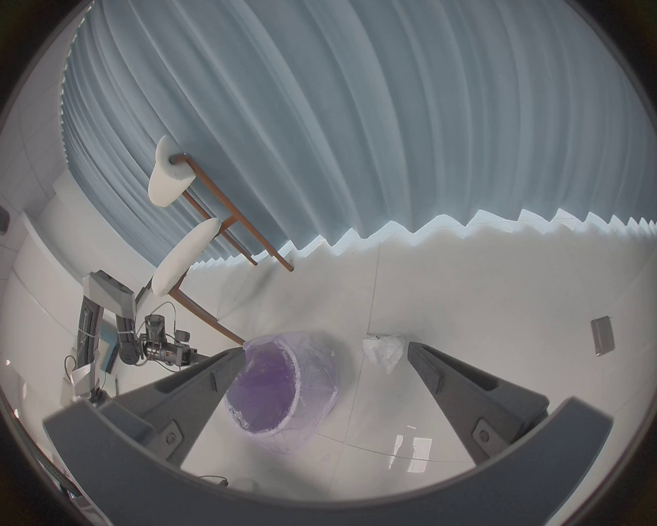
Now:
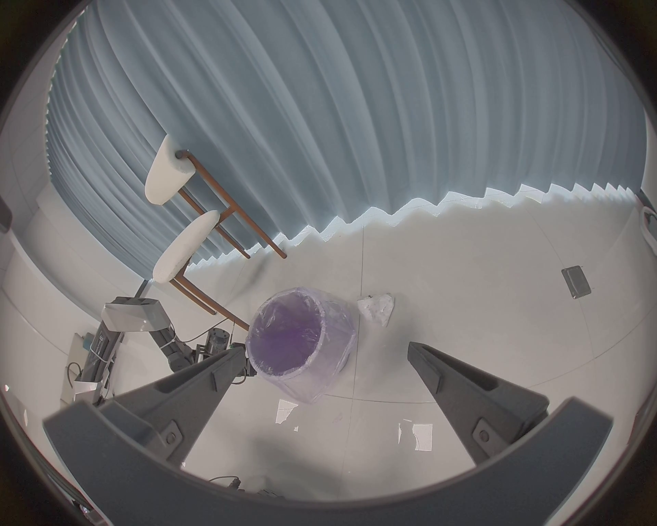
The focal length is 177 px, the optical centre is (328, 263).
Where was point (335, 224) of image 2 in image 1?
[349, 238]
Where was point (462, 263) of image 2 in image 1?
[488, 302]
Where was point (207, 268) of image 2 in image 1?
[215, 268]
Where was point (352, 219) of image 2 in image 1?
[368, 234]
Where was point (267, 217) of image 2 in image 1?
[274, 224]
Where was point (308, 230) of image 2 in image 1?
[320, 241]
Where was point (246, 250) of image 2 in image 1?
[253, 256]
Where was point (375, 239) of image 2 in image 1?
[392, 261]
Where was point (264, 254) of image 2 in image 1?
[271, 263]
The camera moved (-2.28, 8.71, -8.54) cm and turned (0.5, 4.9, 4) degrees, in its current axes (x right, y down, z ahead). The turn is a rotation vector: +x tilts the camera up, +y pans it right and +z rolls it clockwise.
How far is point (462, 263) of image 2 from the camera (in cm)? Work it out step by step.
In image 1: (488, 302)
Lens distortion: too large to triangulate
Estimated depth ≈ 52.1 cm
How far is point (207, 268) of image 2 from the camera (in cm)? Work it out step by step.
In image 1: (215, 268)
Lens distortion: too large to triangulate
Estimated depth ≈ 135.8 cm
